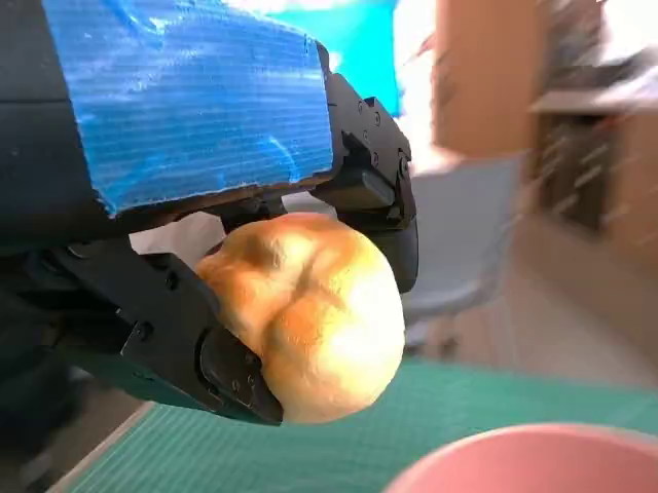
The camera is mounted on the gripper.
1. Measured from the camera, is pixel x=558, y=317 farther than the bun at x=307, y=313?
Yes
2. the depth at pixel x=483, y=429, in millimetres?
316 millimetres
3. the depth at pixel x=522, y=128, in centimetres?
301.7 centimetres
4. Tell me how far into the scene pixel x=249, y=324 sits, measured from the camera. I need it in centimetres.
10.6 centimetres
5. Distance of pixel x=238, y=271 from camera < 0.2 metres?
Yes
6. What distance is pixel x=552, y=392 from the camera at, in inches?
13.8 inches
